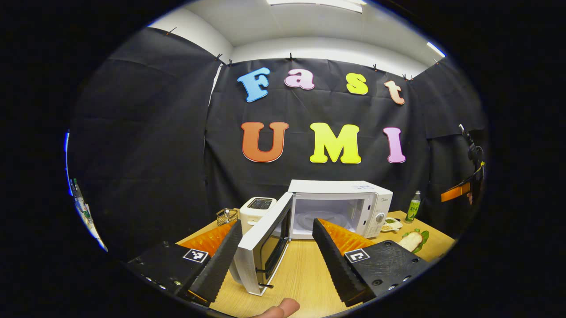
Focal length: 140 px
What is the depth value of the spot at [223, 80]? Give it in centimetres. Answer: 84.9 centimetres
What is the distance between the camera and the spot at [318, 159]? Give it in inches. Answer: 33.0 inches
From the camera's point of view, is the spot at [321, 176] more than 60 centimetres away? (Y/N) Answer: Y
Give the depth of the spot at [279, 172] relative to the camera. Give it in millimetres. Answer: 837 millimetres
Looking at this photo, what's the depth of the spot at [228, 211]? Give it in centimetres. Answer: 47.7 centimetres
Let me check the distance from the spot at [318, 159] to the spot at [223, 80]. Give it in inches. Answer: 37.4 inches
